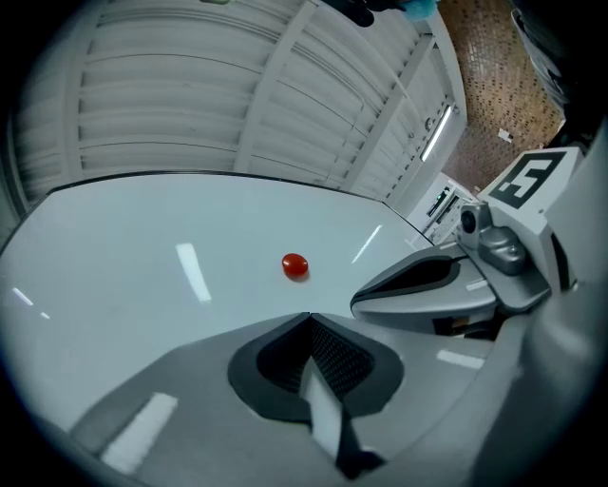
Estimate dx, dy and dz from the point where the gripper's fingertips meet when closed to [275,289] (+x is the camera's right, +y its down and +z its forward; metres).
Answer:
(-0.037, -0.011, 0.017)

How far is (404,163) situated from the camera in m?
2.297

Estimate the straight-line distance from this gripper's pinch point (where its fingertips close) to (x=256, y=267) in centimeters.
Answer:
7.0

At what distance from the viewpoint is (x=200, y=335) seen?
0.250ft

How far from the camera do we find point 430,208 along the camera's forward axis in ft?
10.292

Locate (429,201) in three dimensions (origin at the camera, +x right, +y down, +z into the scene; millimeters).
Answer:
(3288, -1125, 3071)

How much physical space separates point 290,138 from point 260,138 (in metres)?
0.295

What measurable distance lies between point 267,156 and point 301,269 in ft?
4.873

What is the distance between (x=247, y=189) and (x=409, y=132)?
9.843 feet

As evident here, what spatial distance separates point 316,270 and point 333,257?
0.134 feet

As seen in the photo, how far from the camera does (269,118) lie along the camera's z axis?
102.6cm

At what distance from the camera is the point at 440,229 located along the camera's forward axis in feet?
10.416

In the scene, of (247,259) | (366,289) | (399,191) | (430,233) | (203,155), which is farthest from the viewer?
(430,233)

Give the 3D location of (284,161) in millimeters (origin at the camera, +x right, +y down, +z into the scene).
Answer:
(-231, -868, 1394)

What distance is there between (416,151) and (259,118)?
3026 mm

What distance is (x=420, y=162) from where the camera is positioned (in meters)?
2.273

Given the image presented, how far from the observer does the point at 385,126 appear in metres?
1.387

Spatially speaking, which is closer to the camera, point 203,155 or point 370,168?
point 203,155

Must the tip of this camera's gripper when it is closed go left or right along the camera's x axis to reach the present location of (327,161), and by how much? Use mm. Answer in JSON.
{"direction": "right", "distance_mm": 249}

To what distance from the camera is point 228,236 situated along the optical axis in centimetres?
15.2

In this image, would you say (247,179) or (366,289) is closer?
(366,289)

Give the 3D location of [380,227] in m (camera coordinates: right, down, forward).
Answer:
(0.197, -0.041, 0.357)

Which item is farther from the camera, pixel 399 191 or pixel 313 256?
pixel 399 191

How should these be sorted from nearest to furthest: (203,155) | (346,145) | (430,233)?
(203,155) → (346,145) → (430,233)

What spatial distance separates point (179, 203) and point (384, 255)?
1.132 ft

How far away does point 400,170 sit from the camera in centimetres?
242.3

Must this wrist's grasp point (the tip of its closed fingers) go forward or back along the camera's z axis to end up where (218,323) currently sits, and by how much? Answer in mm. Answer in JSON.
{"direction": "back", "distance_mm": 23}
